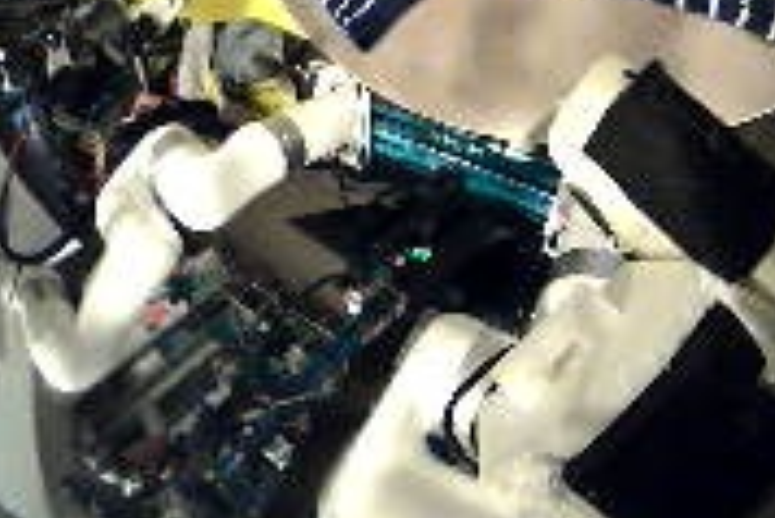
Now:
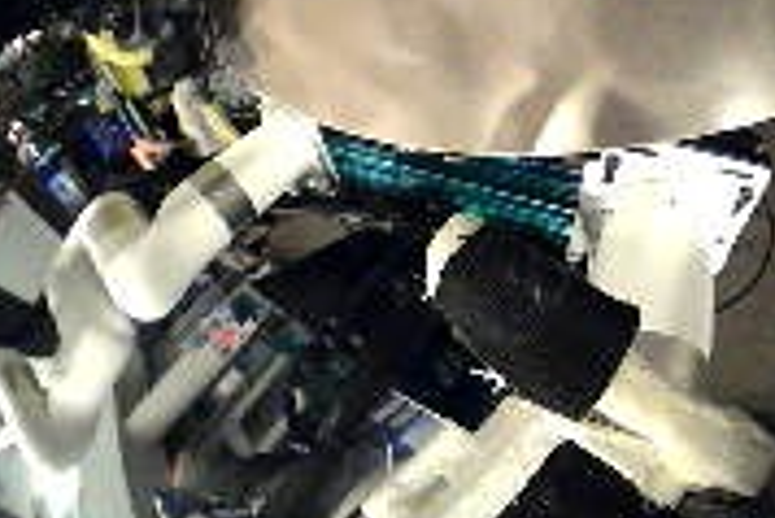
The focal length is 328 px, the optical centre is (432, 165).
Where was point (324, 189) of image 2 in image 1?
[353, 157]
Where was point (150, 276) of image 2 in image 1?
[218, 190]
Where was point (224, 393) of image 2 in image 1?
[142, 372]
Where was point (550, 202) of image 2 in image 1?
[535, 188]
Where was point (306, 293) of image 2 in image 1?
[333, 234]
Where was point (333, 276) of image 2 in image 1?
[351, 227]
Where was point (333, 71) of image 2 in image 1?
[419, 67]
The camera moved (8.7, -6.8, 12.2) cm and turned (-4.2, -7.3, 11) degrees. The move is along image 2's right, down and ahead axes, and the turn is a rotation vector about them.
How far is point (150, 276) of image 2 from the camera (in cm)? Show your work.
In image 1: (218, 190)
Lens distortion: too large to triangulate
Estimated depth ≈ 26.6 cm
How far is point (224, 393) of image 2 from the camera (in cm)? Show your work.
In image 1: (142, 372)
Lens distortion: too large to triangulate
Estimated depth ≈ 411.7 cm
